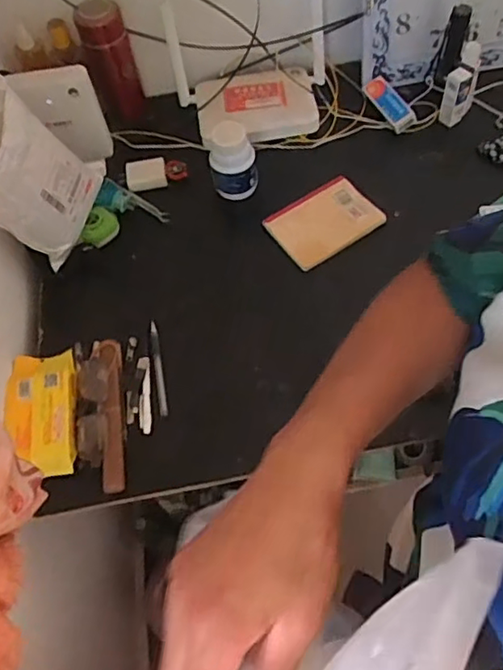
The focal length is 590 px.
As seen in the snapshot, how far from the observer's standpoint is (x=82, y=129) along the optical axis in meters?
0.88

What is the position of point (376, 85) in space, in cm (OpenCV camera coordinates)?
(21.3, -42.4, 96.2)

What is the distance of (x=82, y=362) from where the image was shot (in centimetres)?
74.7

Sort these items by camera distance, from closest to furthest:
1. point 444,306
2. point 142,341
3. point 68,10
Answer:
point 444,306, point 142,341, point 68,10

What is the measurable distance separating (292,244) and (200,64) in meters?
0.39

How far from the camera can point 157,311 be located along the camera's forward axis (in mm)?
807

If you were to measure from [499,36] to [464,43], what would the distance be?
0.08 metres

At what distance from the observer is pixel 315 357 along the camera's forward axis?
0.76m

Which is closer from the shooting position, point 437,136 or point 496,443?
point 496,443

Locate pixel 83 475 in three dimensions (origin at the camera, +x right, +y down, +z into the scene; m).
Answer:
(-0.191, 0.158, 0.703)

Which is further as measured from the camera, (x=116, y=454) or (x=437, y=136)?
(x=437, y=136)

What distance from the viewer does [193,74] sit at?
3.298ft

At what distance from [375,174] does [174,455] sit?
52.2 cm

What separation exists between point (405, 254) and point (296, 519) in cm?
61.8

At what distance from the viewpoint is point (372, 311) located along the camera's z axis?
0.38m

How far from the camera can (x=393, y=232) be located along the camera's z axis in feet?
2.82

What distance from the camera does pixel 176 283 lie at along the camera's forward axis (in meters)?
0.83

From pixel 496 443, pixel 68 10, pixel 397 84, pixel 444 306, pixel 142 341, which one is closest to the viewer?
pixel 496 443

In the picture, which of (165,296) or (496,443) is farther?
(165,296)

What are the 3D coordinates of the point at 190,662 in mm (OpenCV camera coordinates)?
(-25, 135, 265)

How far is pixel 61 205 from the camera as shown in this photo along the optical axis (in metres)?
0.78

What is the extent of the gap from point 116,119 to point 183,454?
566mm

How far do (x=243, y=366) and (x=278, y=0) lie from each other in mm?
603
